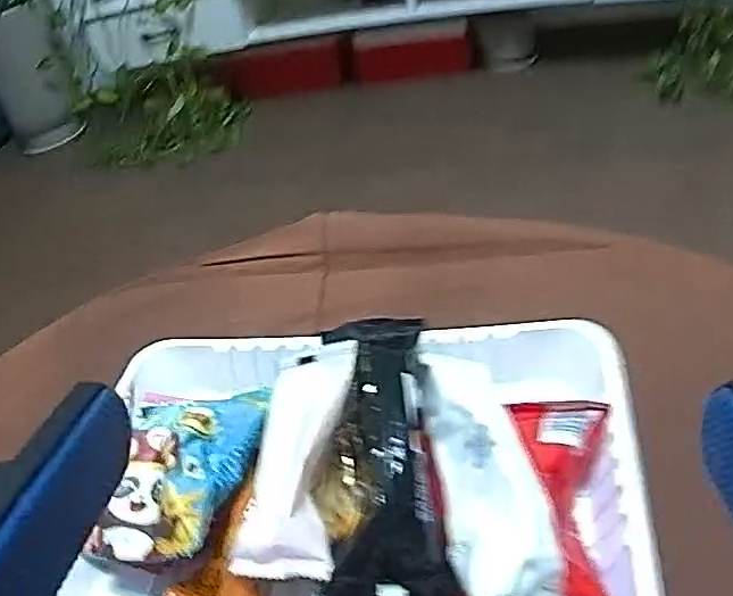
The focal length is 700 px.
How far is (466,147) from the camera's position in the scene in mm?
1676

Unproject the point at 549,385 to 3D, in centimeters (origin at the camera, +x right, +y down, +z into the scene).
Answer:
(10.2, 5.1, 38.1)

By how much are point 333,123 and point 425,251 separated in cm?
148.3

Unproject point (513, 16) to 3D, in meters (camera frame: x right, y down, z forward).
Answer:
(0.436, -0.833, 1.915)

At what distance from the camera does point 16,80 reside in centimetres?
201.2

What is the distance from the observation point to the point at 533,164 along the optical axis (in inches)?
61.63

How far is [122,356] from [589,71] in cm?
178.5

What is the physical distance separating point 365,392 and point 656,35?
2114mm

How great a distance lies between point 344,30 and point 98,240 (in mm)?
975

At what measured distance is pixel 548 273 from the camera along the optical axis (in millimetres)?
475

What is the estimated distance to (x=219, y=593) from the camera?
0.957 ft

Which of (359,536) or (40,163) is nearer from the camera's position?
(359,536)

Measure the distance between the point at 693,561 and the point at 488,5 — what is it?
1818mm

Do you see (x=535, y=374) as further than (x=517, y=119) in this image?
No

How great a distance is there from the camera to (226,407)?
342mm

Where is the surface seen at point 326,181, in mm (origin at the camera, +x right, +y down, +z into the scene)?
(-98, -283, 1682)

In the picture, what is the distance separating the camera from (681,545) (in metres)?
0.294

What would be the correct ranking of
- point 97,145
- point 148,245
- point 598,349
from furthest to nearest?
point 97,145 > point 148,245 > point 598,349

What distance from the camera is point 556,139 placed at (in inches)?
64.03

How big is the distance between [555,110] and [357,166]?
0.550 meters

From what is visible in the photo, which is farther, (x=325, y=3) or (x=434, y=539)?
(x=325, y=3)

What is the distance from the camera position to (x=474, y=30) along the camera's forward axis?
197.4 centimetres

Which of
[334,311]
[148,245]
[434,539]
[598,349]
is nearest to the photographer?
[434,539]
